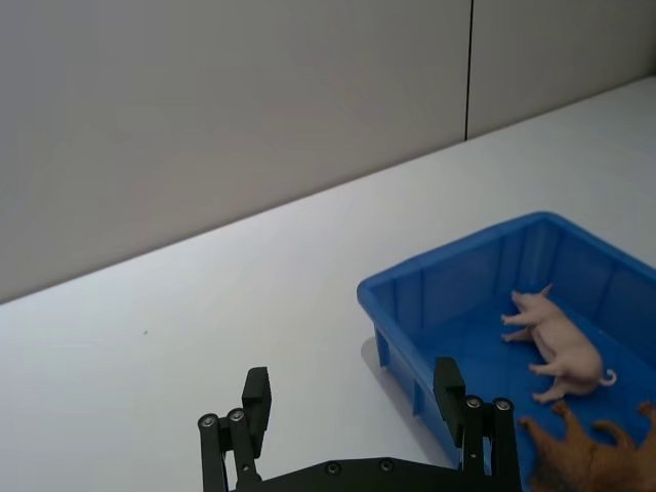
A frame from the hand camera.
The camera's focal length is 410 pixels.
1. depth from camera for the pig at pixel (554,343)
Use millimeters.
About 269 millimeters.
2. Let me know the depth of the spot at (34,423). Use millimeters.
About 295 millimeters.
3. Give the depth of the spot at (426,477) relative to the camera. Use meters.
About 0.118 meters.
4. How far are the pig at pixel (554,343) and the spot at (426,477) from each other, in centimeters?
About 19.4 centimeters.
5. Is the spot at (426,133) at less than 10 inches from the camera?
No.
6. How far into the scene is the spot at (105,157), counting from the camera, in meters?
About 0.404 meters.
